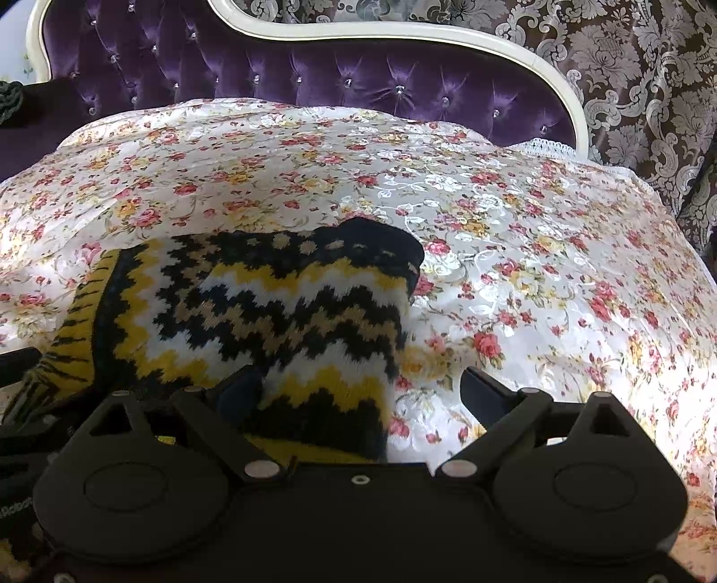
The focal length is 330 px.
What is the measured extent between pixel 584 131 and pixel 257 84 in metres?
0.656

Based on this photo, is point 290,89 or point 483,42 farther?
point 290,89

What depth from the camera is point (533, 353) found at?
0.672 ft

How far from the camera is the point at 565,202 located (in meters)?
0.373

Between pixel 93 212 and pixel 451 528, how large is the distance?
37.9 cm

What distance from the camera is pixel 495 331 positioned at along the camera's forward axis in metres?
0.215

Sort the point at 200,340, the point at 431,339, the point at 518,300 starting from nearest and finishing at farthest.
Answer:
the point at 200,340 → the point at 431,339 → the point at 518,300

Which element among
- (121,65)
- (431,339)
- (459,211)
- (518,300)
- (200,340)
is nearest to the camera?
(200,340)

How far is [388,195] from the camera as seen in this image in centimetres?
31.7

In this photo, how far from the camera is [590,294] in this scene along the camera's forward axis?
0.827 feet

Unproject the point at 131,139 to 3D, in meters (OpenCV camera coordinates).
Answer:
(-0.360, -0.239, 0.391)

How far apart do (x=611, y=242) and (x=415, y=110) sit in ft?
1.278

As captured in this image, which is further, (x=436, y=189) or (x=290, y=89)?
(x=290, y=89)

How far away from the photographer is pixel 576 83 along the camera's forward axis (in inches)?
17.95

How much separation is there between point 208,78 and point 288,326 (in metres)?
0.646

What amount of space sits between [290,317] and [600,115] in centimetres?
70.1

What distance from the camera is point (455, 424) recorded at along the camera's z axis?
0.537 feet

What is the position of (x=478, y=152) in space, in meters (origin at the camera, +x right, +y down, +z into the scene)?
(0.175, -0.211, 0.452)

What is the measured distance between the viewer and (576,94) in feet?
1.557

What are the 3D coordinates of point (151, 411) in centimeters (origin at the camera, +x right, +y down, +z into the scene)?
(-5.7, 3.2, 7.4)

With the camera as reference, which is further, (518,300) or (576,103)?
(576,103)

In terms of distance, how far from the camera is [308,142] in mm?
394

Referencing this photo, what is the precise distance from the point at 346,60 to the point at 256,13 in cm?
24.3
